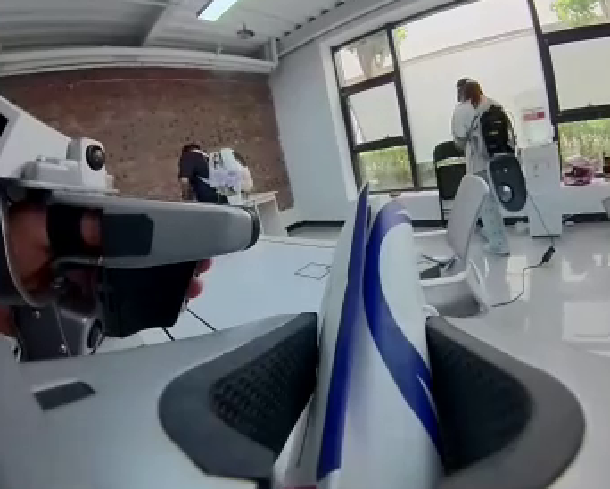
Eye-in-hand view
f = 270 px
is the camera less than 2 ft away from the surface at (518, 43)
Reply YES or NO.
NO.
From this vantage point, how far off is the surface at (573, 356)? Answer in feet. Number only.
2.8
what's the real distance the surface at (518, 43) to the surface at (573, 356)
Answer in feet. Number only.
9.5
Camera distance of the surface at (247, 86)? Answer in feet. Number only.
11.8
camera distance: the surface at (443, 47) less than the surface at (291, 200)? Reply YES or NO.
YES.
